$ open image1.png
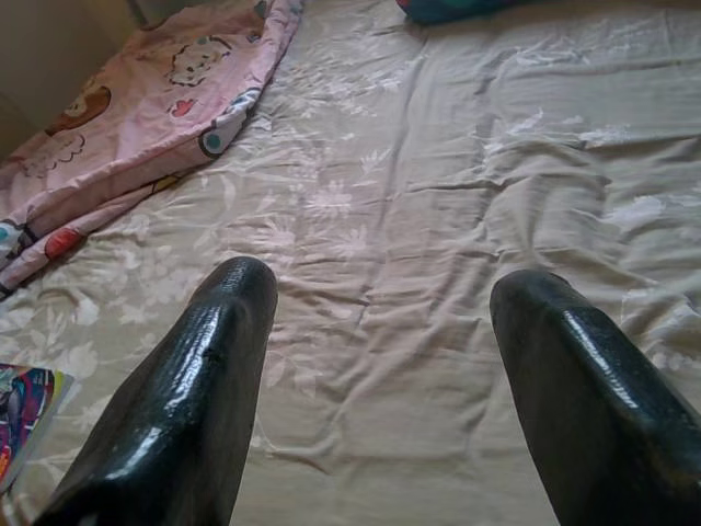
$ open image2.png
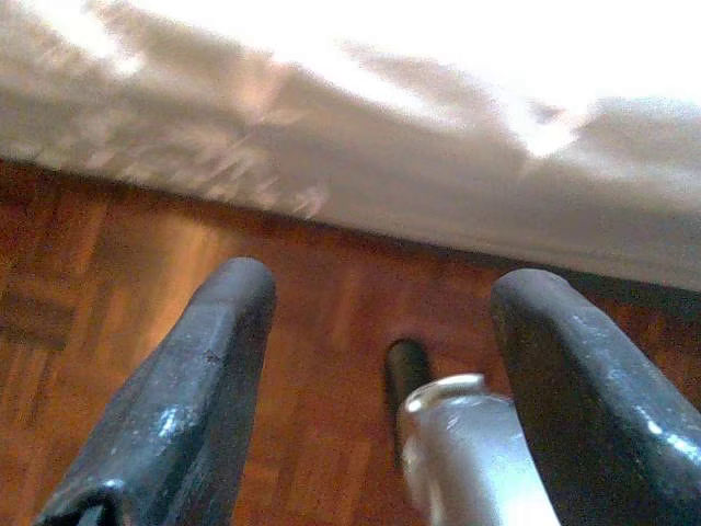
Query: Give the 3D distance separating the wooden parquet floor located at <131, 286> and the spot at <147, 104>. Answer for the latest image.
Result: 50.1 centimetres
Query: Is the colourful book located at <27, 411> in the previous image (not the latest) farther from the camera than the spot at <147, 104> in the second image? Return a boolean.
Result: true
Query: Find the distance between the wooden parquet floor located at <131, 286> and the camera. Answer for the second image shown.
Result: 72.1 centimetres
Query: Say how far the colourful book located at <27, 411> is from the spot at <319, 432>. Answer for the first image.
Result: 40.8 centimetres
